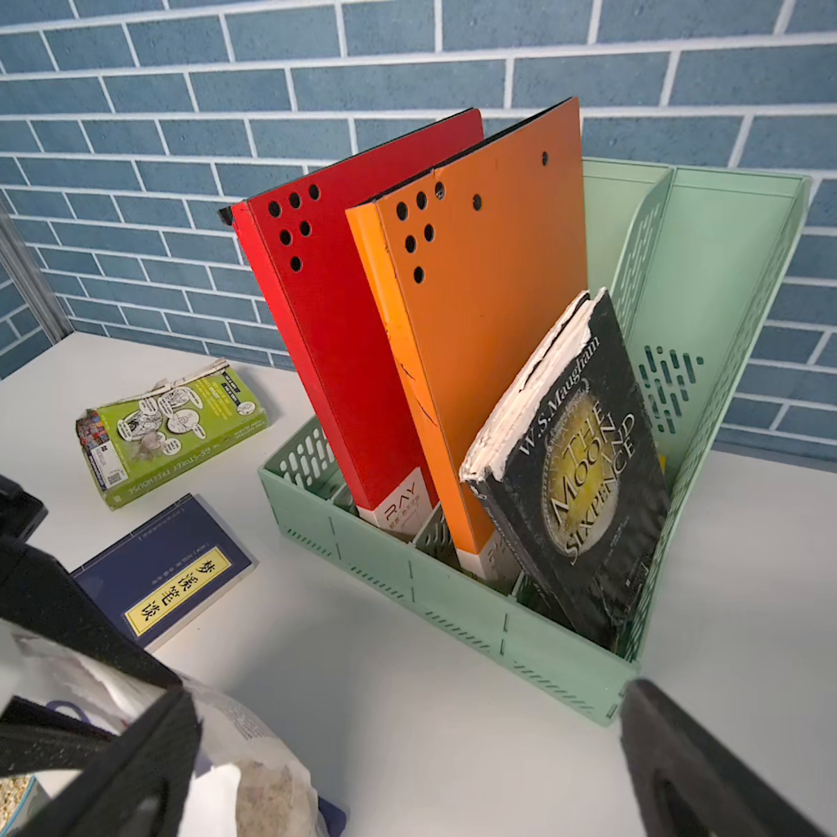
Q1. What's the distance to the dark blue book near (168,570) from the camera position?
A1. The dark blue book near (168,570) sits about 0.46 m away.

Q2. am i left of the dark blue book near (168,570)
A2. No

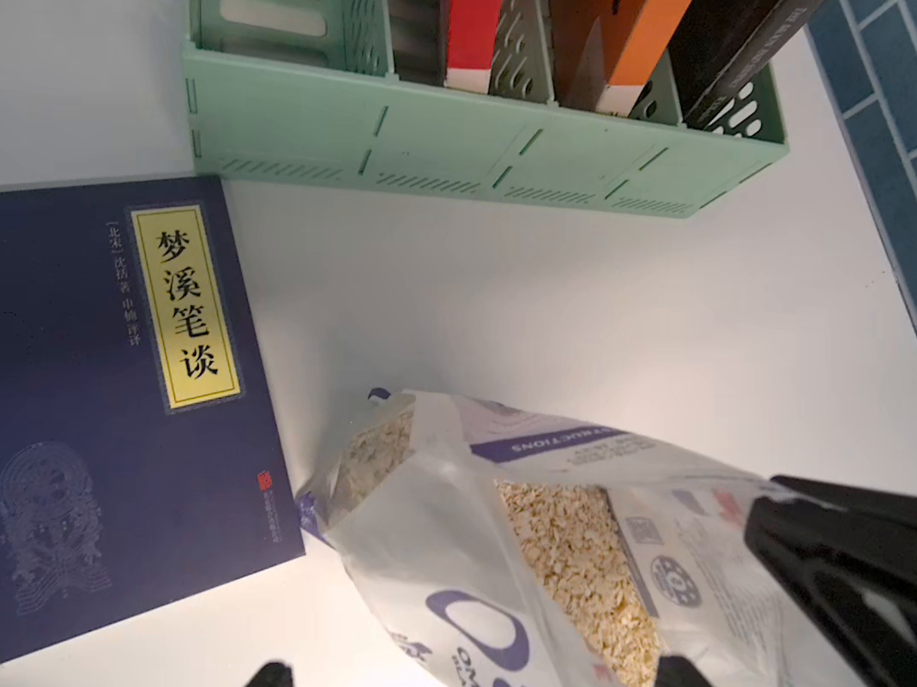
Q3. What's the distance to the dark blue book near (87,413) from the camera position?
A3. The dark blue book near (87,413) sits about 0.25 m away.

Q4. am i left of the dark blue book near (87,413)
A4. No

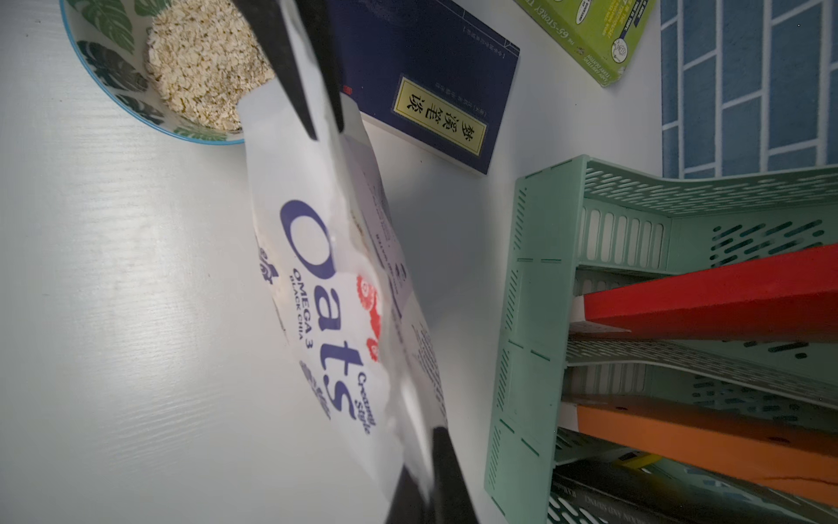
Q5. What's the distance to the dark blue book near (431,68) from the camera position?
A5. The dark blue book near (431,68) sits about 0.28 m away.

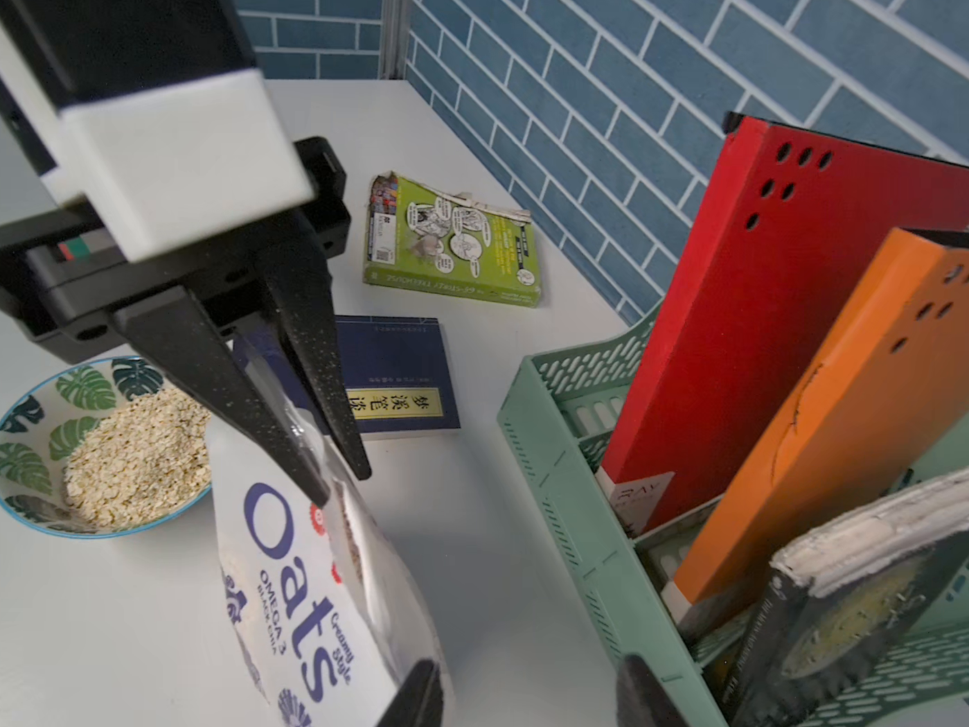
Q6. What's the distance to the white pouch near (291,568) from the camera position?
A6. The white pouch near (291,568) sits about 0.19 m away.

